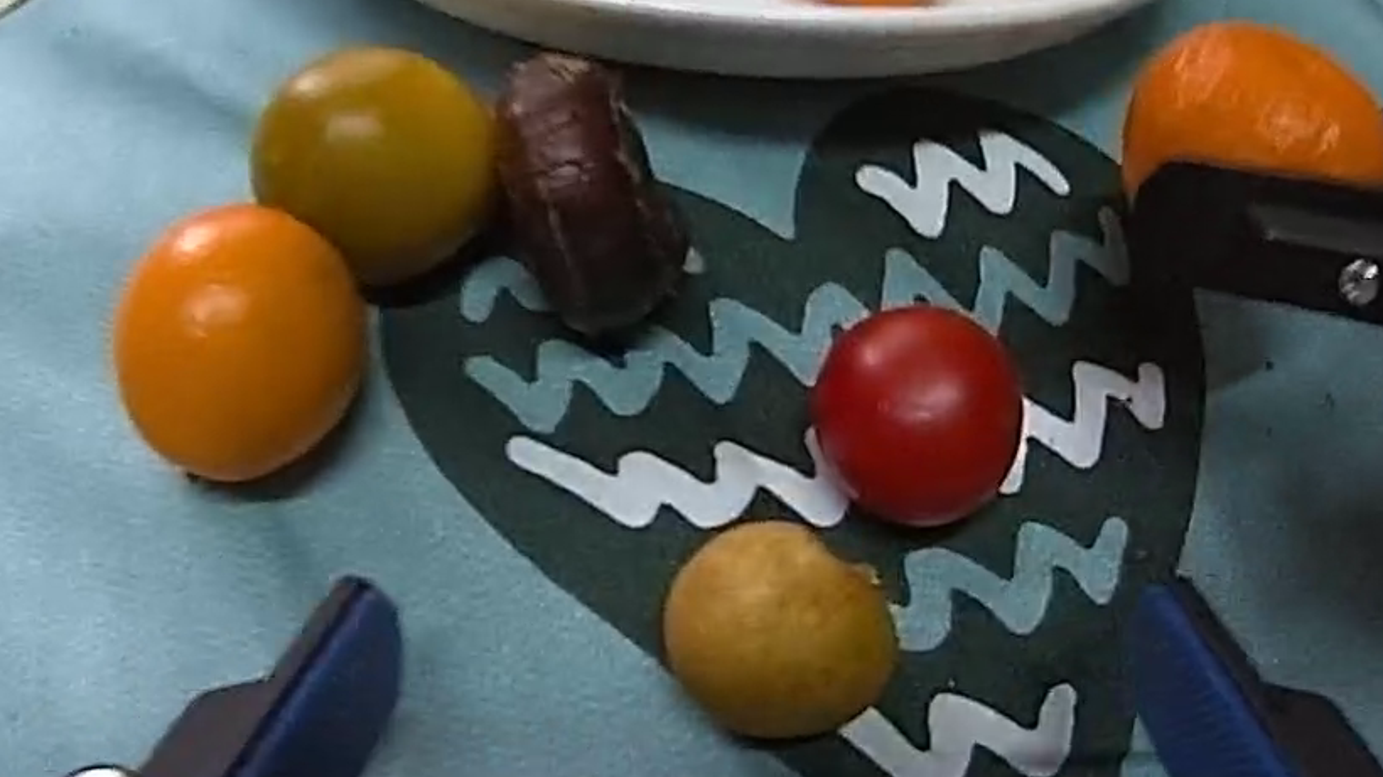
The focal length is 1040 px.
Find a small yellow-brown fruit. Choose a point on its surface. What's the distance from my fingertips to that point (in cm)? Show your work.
Where the fingertips would meet: at (758, 574), depth ≈ 13.1 cm
Small yellow-brown fruit: at (780, 631), depth ≈ 11.6 cm
Forward = object depth - fingertip depth = 11.6 - 13.1 = -1.5 cm
Right of the fingertips ≈ 0.2 cm
Down from the fingertips ≈ 0.3 cm
Total distance = √(forward² + right² + down²) = √((-1.5)² + 0.2² + 0.3²) = 1.5 cm
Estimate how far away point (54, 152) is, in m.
0.175
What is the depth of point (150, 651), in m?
0.121
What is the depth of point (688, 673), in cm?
12.0
